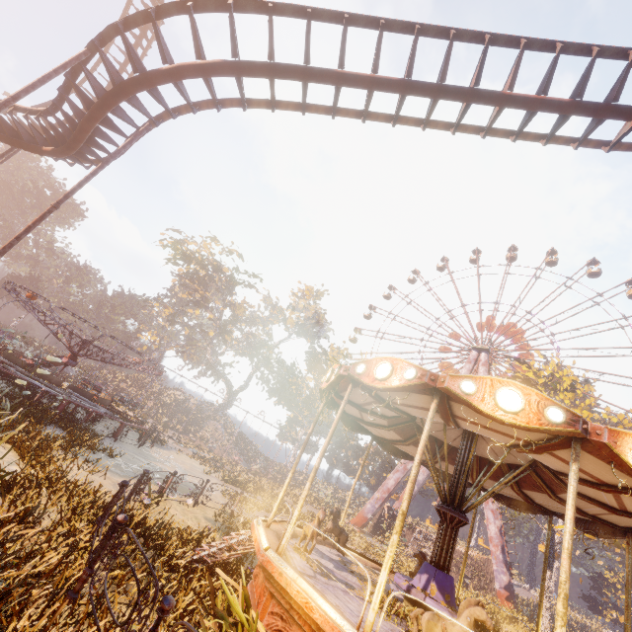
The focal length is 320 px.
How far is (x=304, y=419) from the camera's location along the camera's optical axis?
76.9 metres

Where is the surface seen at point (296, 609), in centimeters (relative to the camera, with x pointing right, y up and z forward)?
(-27, -416, 448)

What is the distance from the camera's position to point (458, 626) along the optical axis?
14.0 ft

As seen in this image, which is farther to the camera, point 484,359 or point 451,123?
point 484,359

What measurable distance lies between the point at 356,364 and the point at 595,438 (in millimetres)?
3760

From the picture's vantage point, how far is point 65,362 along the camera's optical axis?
18.7m

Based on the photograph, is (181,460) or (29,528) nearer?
(29,528)

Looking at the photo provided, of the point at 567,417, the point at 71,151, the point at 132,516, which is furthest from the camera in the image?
the point at 71,151

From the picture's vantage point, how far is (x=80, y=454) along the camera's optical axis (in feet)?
34.9

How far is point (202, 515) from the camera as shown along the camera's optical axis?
10953 millimetres

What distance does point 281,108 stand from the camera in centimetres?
954

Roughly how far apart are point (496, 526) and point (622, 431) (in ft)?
115

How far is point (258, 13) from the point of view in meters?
7.88

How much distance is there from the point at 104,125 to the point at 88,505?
10833mm

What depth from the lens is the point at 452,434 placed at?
8.76 meters

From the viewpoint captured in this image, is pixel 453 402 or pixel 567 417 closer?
pixel 567 417

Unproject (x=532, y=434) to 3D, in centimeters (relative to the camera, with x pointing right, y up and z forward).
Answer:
(346, -190, 505)

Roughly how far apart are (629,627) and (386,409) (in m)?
6.25

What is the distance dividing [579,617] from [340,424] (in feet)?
159

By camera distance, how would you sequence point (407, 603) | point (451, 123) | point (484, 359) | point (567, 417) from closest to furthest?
point (567, 417) < point (407, 603) < point (451, 123) < point (484, 359)

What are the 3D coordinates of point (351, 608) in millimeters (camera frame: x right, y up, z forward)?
(562, -4698, 5070)

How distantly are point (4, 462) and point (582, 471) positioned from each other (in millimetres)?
12139

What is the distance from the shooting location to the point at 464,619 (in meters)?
4.31
